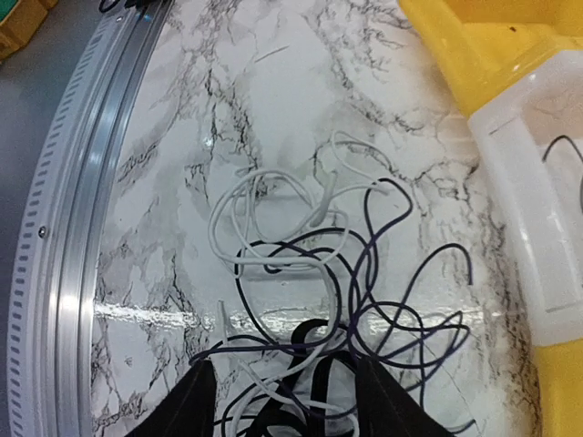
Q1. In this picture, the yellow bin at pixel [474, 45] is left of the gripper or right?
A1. right

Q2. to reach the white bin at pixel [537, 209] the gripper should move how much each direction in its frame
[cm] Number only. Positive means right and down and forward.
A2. [11.3, -4.2, 3.7]

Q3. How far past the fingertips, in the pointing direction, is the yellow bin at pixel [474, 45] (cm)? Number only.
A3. 10.4

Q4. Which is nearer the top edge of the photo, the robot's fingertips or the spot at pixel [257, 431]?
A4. the robot's fingertips

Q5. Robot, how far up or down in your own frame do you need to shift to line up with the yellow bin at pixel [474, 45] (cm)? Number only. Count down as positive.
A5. -11.5

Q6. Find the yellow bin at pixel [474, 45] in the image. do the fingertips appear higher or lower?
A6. lower

